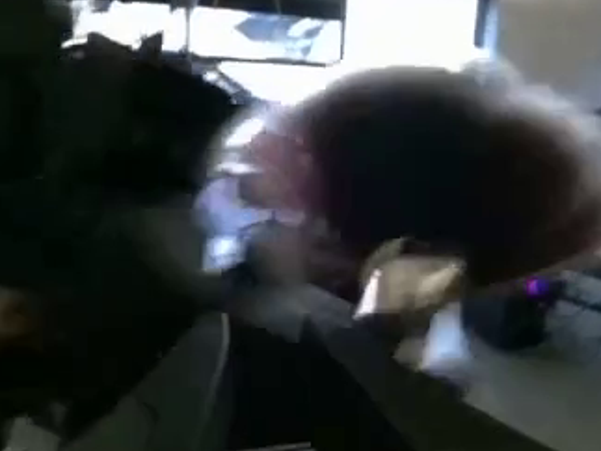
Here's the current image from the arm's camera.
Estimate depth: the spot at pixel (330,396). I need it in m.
0.09 m
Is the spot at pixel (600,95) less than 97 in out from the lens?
no
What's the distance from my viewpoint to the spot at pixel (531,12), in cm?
435 cm
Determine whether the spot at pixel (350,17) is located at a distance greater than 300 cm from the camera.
yes
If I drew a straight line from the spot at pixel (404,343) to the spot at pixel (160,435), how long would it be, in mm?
66 mm
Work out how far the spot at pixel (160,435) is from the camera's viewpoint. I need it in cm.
6 cm
